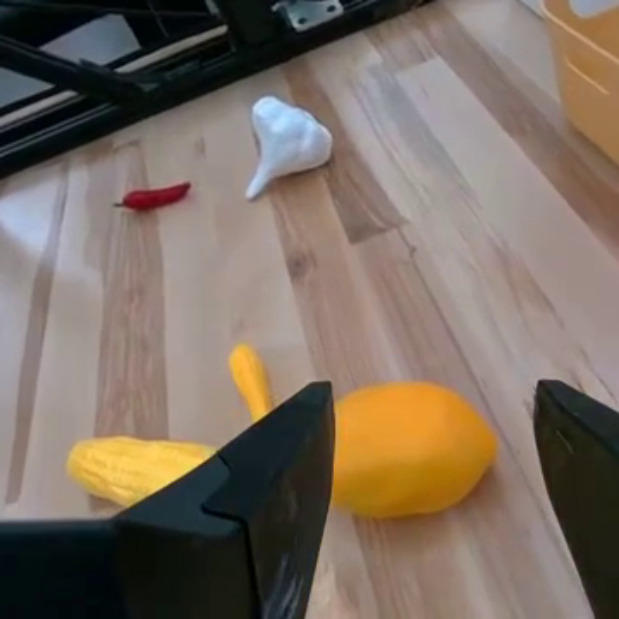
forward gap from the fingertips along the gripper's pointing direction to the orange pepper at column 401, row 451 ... 0.08 m.
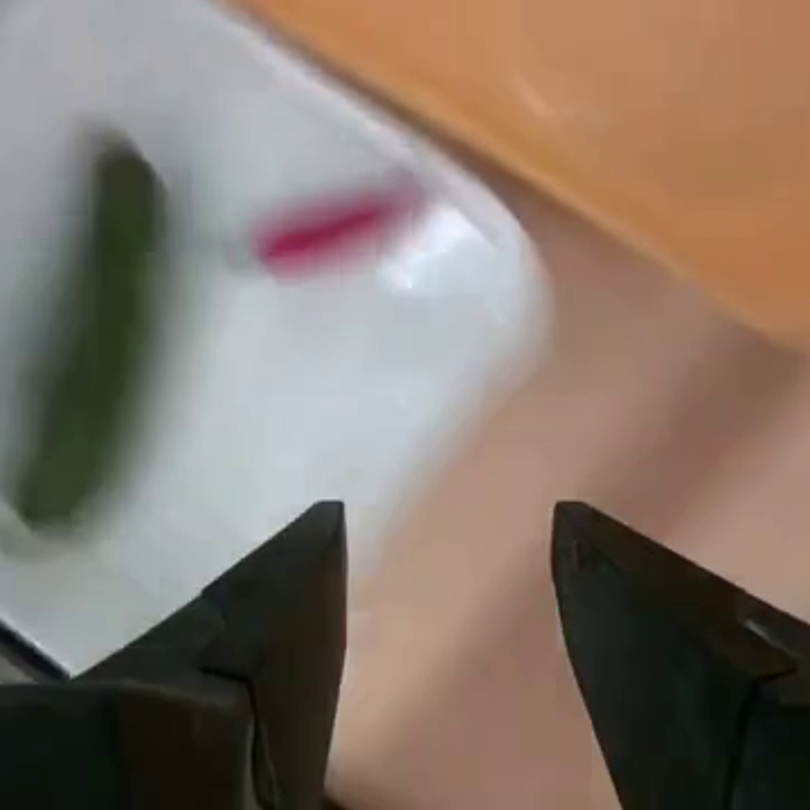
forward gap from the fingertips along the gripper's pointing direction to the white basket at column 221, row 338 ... 0.14 m.
